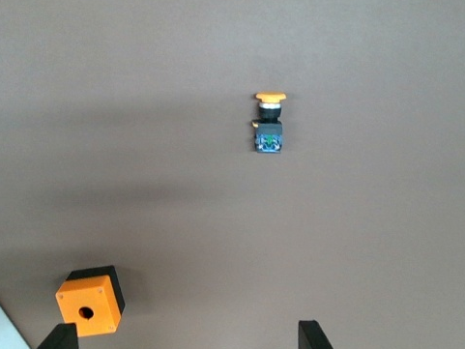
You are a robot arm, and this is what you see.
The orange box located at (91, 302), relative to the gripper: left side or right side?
left
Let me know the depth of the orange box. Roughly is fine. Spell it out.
fifty-three centimetres
